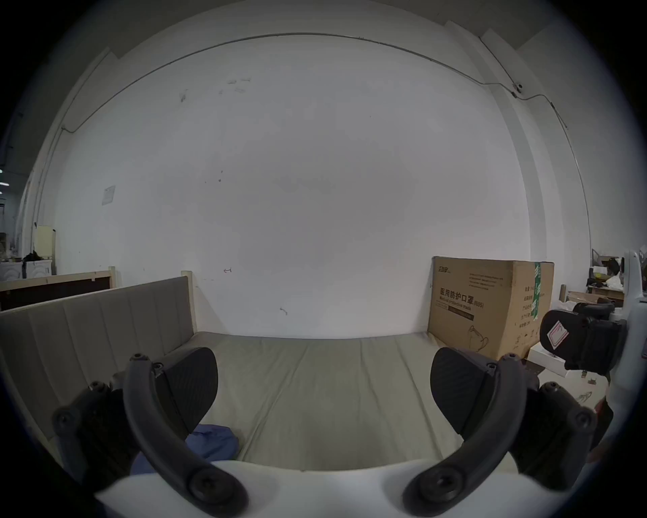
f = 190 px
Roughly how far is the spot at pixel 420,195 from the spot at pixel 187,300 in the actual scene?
1576mm.
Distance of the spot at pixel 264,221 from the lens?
1031mm.
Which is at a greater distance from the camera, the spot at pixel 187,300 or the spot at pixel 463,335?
The spot at pixel 187,300.
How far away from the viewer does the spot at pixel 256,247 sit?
1032mm.
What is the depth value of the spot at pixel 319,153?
1038mm.
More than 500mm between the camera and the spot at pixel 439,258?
Yes.
